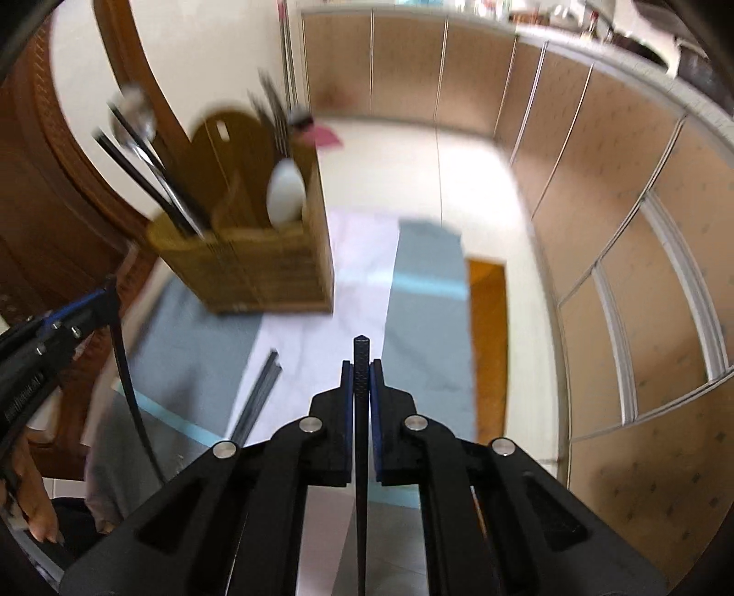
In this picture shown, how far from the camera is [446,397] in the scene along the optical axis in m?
0.233

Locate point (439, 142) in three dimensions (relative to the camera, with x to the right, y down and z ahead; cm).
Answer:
(41.7, -85.3, 135.0)

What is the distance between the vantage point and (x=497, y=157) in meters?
1.288

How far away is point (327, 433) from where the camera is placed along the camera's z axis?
77 millimetres

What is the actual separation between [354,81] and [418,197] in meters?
0.904

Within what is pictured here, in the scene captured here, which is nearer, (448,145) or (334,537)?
(334,537)

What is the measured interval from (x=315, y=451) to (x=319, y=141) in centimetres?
150.3

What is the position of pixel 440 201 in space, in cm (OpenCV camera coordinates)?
(30.9, -38.7, 105.7)

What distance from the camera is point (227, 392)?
0.244m

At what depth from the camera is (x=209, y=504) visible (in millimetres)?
44

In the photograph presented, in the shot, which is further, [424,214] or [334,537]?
[424,214]

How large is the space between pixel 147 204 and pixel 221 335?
56.4 centimetres

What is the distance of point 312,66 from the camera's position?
120.4cm

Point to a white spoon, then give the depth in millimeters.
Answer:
[285, 196], 168 millimeters

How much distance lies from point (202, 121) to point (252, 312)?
7.94 inches

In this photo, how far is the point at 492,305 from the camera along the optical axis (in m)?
0.295

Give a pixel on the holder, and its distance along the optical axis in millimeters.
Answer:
[247, 271], 223 millimeters

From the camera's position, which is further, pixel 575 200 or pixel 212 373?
pixel 575 200

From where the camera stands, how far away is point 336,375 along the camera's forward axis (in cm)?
25.2
